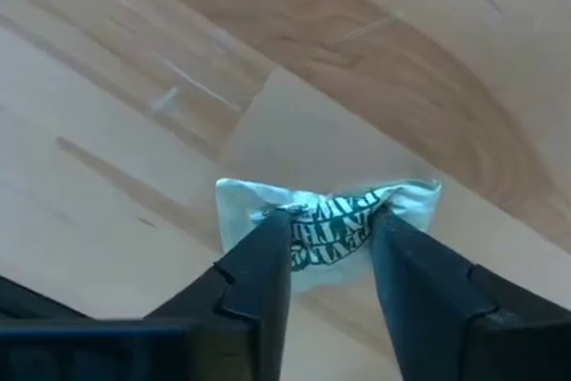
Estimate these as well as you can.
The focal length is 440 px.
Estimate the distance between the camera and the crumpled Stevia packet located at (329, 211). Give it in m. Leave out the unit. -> 0.105
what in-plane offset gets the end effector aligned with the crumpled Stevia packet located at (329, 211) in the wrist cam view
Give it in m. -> left: 0.003; up: 0.007
